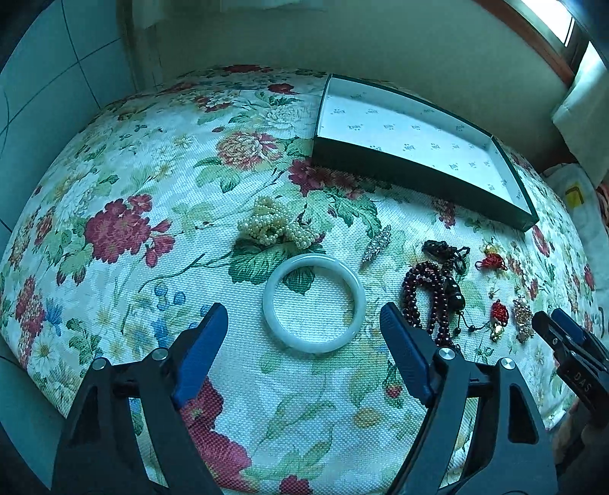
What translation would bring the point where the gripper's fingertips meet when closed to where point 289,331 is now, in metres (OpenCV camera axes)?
(-0.009, 0.022, 0.018)

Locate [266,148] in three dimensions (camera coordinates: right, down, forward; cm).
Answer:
(-4.1, -10.5, 23.5)

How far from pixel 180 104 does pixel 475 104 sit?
73.9 centimetres

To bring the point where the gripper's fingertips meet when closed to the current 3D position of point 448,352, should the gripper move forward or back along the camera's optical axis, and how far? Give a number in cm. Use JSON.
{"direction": "back", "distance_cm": 6.4}

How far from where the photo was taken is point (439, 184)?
21.3 cm

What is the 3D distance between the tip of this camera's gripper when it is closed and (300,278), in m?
0.039

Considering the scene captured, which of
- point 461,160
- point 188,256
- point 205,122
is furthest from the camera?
point 461,160

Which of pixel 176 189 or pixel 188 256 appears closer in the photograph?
pixel 188 256

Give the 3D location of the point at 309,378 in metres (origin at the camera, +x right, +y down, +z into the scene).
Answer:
(0.003, 0.085, 0.134)

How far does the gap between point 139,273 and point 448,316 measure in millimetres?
255

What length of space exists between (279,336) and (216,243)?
0.283ft

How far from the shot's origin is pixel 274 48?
41.2cm

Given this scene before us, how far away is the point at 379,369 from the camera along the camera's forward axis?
5.52 inches

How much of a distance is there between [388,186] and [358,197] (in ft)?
0.141

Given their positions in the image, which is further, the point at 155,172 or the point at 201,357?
the point at 155,172

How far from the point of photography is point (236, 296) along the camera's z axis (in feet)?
0.509

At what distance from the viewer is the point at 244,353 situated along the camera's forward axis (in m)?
0.137

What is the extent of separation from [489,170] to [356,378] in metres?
0.389

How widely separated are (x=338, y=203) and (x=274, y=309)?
10.9cm

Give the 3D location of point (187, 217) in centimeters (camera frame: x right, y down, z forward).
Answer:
(-10.0, -2.5, 18.2)

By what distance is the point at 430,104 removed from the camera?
0.307 meters

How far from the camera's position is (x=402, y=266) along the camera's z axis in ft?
0.599

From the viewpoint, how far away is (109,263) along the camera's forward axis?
0.150 metres

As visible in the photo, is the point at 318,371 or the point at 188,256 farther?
the point at 188,256

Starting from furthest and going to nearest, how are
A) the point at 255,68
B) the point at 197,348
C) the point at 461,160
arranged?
the point at 255,68, the point at 461,160, the point at 197,348

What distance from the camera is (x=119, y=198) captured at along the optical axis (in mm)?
184

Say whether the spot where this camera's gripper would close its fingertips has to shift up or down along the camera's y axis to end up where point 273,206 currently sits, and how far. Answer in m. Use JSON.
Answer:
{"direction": "up", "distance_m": 0.068}
